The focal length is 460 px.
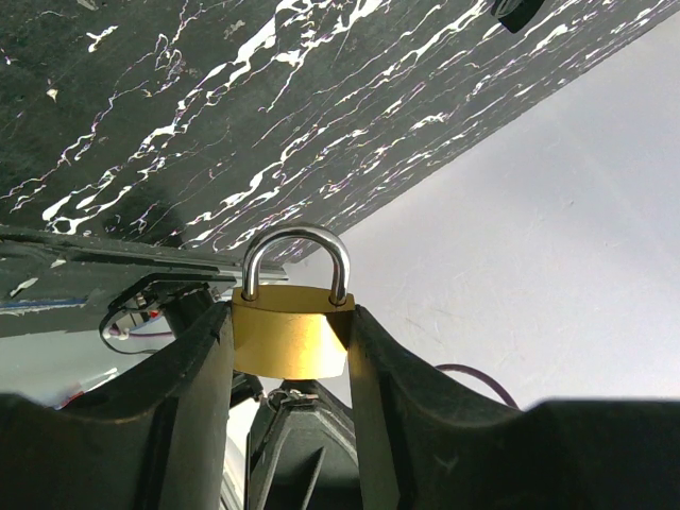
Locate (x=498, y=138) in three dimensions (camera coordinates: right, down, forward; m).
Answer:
(0.245, -0.181, 0.738)

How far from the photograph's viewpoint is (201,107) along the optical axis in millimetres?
261

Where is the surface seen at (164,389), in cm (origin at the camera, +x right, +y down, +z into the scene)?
(-3.1, 2.3, 7.7)

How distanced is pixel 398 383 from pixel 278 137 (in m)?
0.292

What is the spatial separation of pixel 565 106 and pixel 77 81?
0.721 meters

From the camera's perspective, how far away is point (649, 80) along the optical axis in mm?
710

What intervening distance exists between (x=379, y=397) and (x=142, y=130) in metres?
0.222

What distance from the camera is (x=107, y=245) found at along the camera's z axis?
34.7 cm

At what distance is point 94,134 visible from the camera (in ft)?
0.752

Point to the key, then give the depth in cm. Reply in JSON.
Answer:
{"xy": [296, 395], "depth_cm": 17.9}

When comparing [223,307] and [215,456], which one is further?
[223,307]

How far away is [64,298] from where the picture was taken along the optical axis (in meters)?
0.389

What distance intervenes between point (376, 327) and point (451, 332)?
26.00 inches

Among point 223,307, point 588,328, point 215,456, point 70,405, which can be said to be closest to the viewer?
point 70,405

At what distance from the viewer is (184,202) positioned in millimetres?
353

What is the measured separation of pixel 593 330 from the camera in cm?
71.0

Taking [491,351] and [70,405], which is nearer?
[70,405]

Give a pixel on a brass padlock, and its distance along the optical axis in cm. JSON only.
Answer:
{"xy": [291, 332], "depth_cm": 13.7}

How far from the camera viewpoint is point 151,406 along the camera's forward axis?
6.6 cm
